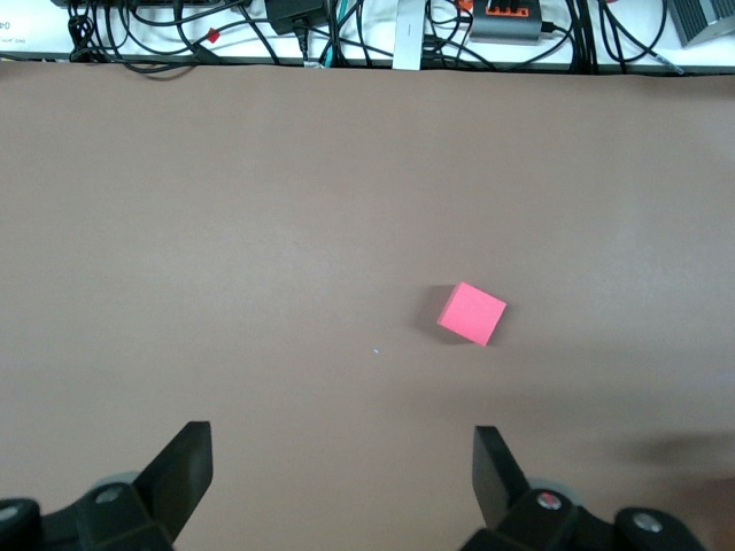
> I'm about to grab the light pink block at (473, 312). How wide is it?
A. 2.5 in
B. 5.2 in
A. 2.5 in
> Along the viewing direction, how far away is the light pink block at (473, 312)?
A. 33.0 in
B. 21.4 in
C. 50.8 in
B. 21.4 in
